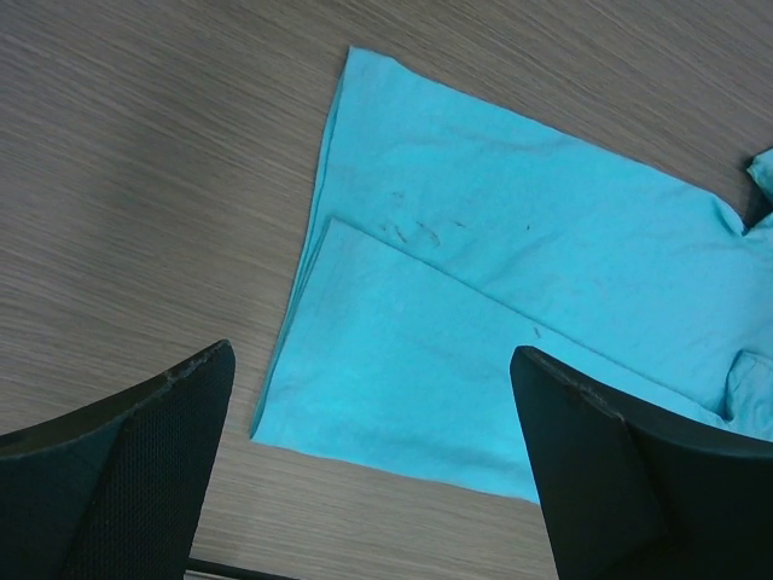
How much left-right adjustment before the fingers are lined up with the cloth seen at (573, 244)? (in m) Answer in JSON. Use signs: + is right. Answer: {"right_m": 0.153}
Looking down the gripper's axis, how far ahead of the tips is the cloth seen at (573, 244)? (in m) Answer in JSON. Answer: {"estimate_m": 0.189}
